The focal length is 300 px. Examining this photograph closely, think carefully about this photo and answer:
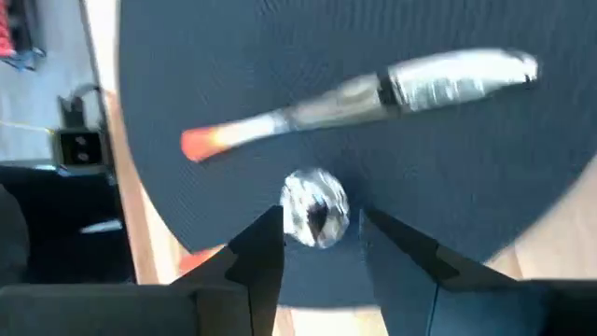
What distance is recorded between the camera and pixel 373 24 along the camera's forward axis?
5.90 inches

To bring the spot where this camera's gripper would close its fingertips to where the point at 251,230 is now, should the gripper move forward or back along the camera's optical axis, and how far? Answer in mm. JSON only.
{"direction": "back", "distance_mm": 26}

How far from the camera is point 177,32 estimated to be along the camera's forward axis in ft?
0.819

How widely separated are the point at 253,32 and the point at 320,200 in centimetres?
12.2

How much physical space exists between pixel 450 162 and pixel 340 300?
0.099 metres

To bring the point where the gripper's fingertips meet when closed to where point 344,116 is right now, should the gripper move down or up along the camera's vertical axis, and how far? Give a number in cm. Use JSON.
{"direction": "up", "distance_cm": 4.7}

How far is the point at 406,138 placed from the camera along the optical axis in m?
0.145

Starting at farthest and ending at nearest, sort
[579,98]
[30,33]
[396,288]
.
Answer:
[30,33] > [579,98] > [396,288]

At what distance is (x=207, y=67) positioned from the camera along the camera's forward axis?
0.230 meters

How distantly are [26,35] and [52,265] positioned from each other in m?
3.008

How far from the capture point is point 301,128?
18.1 cm

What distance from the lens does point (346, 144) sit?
0.542 ft

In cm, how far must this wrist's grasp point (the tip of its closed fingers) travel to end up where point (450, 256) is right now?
4.7

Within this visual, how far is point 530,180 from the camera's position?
0.118 metres

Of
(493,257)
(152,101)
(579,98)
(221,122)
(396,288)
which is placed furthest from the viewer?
(152,101)

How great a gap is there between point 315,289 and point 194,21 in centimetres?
21.5

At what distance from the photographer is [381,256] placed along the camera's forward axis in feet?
0.286

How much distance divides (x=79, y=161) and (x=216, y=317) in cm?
36.3

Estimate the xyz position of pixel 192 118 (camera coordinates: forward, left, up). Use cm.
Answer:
(24.6, 8.4, 4.1)

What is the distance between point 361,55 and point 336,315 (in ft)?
0.482

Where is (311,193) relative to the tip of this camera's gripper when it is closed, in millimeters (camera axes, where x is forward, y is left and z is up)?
(44, 3, 6)

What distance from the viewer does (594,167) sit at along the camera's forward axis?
107mm

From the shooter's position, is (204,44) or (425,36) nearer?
(425,36)

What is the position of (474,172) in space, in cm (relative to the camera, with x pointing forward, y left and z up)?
(12.9, -7.6, -0.1)

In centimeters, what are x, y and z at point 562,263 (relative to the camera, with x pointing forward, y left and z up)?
(11.5, -10.2, -3.6)

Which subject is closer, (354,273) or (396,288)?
(396,288)

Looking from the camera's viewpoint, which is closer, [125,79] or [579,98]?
[579,98]
